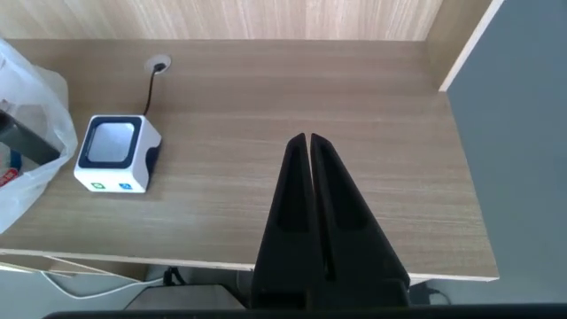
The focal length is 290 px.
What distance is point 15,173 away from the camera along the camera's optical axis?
0.49 metres

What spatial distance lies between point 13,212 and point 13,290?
969 millimetres

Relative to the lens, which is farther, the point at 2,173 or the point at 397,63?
the point at 397,63

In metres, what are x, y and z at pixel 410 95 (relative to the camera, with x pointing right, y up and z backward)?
(0.242, 0.121, -0.549)

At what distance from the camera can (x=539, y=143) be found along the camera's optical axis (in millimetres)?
1316

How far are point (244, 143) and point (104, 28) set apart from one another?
44.1 cm

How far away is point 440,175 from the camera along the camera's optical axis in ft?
1.53

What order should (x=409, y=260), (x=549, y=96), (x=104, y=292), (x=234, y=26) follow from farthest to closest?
(x=549, y=96), (x=104, y=292), (x=234, y=26), (x=409, y=260)

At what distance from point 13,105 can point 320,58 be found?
23.84 inches

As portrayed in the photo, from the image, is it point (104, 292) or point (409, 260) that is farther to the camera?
point (104, 292)

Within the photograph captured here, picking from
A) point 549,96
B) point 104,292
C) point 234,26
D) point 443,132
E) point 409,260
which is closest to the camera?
point 409,260

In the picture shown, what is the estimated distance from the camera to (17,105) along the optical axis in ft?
1.79

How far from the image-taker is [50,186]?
48.1 cm

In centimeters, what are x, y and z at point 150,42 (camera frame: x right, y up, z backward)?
(-30.4, 26.3, -65.4)

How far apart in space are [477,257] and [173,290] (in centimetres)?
95.1

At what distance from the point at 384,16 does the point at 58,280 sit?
1.38 metres

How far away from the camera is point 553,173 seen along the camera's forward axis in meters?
1.24

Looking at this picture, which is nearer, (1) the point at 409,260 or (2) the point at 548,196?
(1) the point at 409,260

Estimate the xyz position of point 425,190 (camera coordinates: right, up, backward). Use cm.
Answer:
(22.3, -4.9, -45.4)

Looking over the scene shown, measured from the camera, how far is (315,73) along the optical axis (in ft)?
1.93

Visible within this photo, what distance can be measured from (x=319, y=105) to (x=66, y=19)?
22.90 inches

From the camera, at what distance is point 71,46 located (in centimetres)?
66.4

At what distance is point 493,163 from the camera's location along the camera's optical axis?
1277mm
